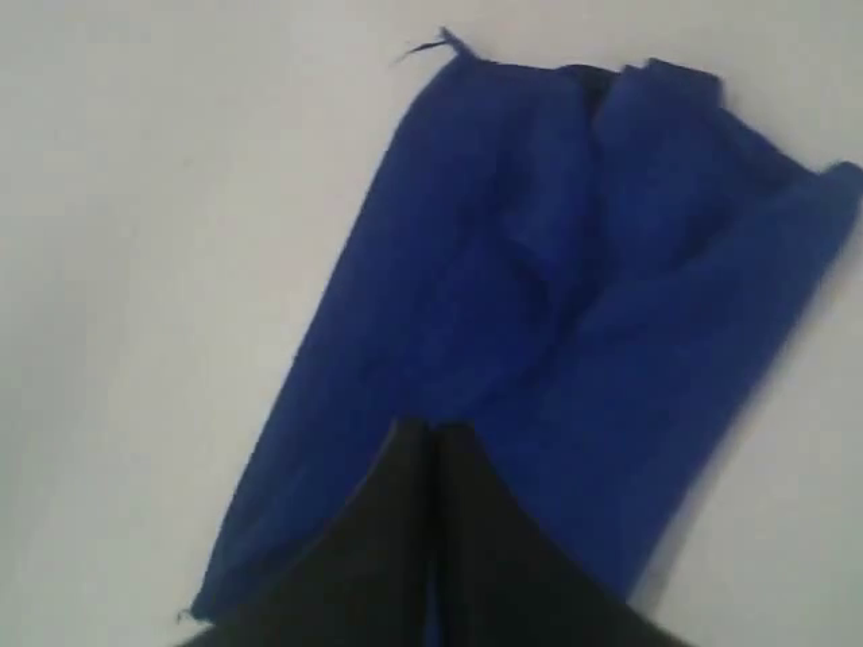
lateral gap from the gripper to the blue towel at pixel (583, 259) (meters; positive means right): +0.068
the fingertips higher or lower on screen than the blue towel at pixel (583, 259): lower
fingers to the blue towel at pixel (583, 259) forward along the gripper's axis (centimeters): 16.8
